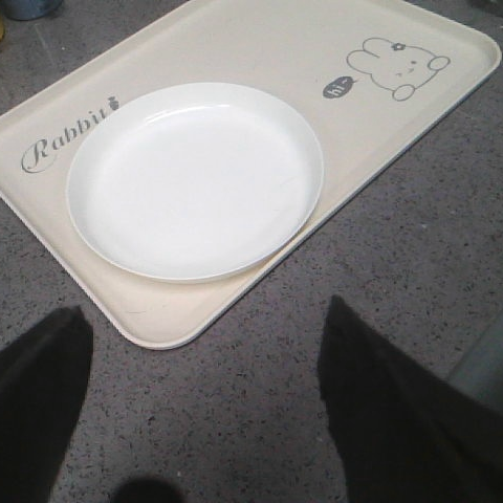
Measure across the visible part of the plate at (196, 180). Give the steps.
True size ≈ 18.1 cm
Edge pixels: (67, 182), (322, 182)
Size in the image = 322 - 67 = 255 px
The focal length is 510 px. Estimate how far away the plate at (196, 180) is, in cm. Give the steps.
Depth = focal length * true size / size in the image = 510 * 18.1 / 255 = 36.2 cm
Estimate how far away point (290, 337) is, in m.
0.308
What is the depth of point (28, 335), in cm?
9.7
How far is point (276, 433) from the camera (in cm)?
27.8
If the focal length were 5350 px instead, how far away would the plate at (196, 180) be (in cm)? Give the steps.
Depth = focal length * true size / size in the image = 5350 * 18.1 / 255 = 379.7 cm
